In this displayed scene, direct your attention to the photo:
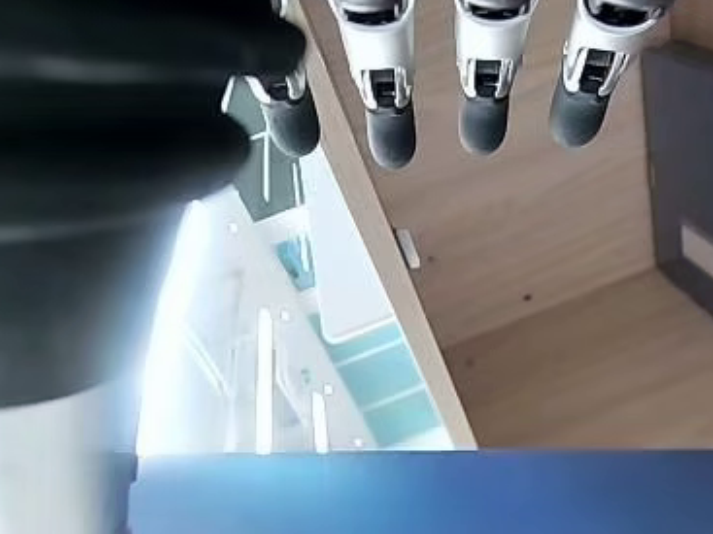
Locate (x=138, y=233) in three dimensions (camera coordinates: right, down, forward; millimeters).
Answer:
(-20, -3, 56)

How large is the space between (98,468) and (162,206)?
0.032 metres

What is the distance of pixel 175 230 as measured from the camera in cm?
6.1

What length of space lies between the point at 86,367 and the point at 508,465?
0.114 meters

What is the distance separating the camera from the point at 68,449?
63 mm

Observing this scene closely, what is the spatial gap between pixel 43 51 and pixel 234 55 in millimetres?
19

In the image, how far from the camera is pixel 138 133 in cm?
5.4

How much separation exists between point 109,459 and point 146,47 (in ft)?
0.146

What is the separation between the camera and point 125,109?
53mm

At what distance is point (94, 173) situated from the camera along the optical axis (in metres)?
0.051

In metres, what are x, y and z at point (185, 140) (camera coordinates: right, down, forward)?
(-0.016, -0.012, 0.058)

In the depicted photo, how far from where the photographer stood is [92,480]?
0.068m

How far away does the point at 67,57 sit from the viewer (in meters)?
0.048

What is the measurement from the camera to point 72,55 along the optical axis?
0.048 meters

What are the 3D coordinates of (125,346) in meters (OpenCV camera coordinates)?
(-0.023, 0.008, 0.061)

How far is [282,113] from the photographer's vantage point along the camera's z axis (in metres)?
0.179
